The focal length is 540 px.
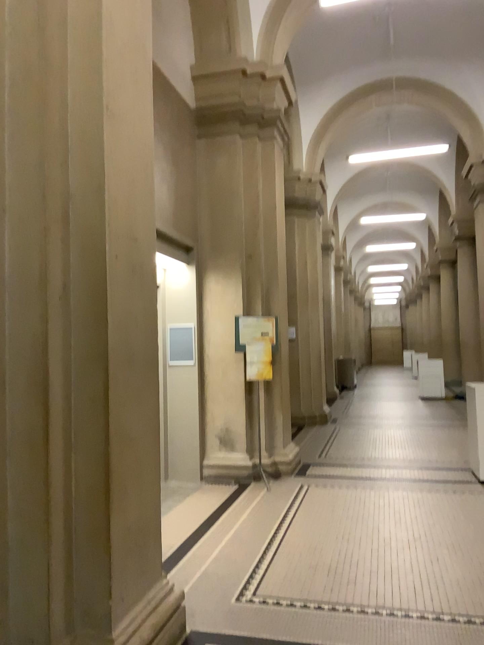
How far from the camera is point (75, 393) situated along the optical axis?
234 cm

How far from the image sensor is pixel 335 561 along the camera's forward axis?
3.60 meters

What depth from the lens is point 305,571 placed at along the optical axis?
3.46 metres

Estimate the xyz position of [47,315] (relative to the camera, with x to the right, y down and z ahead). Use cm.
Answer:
(-81, -2, 223)

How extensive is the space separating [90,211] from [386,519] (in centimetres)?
345

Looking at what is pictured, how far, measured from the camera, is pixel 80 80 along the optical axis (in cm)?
240

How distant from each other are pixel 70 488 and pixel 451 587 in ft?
7.59

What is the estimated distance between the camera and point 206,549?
3.86m

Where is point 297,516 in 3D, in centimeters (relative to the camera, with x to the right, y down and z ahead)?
(46, 165, 454)

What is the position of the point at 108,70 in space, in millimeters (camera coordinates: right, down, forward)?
(-618, -1149, 2473)

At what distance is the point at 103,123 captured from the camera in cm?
241

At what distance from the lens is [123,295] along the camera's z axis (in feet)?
8.24

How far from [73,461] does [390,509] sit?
3233 mm

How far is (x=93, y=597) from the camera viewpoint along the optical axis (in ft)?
7.56

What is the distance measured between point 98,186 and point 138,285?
0.51 m

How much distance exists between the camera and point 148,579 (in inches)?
101

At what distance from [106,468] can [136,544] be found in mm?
444

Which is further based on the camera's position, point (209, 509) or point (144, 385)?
point (209, 509)

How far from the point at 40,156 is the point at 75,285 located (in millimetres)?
552
